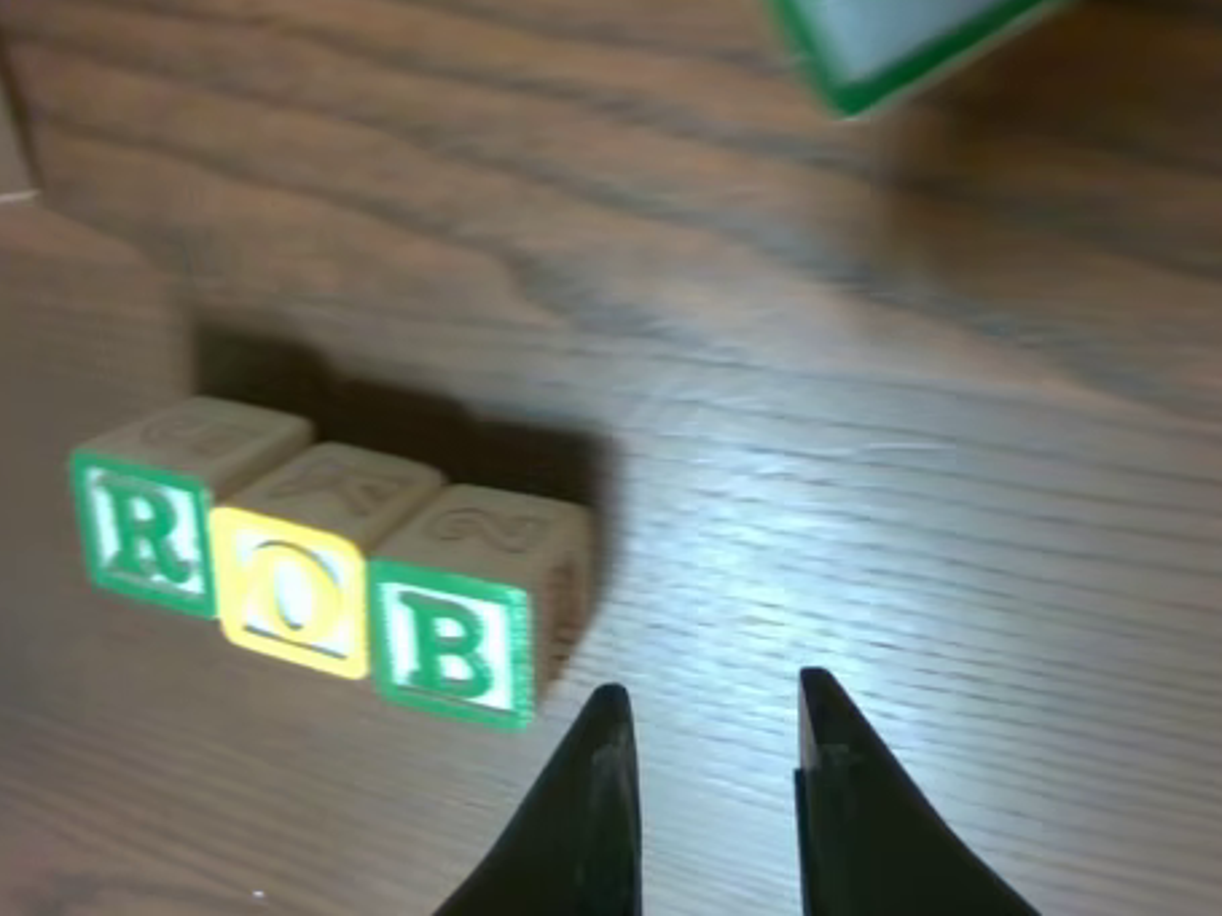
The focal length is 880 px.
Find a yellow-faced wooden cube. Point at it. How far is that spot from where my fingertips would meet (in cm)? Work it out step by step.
Where the fingertips would meet: pixel (688, 749), depth: about 9.5 cm
Yellow-faced wooden cube: pixel (296, 530), depth: about 14.8 cm
Forward = object depth - fingertip depth = 14.8 - 9.5 = 5.3 cm
Right of the fingertips: about -6.7 cm
Down from the fingertips: about -1.7 cm
Total distance = sqrt(forward^2 + right^2 + down^2) = sqrt(5.3^2 + (-6.7)^2 + (-1.7)^2) = 8.7 cm
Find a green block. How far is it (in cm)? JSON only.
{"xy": [449, 621], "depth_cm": 14.6}
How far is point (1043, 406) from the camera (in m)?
0.138
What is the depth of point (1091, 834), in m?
0.163
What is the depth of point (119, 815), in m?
0.245
